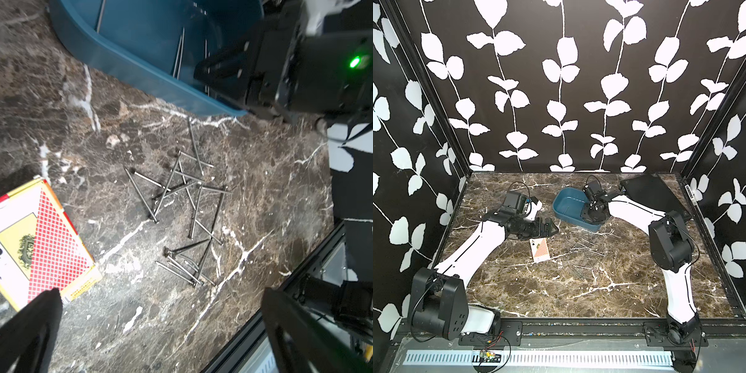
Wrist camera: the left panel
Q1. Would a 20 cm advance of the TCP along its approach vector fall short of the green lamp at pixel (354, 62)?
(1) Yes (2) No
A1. (2) No

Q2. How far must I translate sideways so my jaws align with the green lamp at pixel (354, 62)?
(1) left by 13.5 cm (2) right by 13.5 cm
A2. (2) right by 13.5 cm

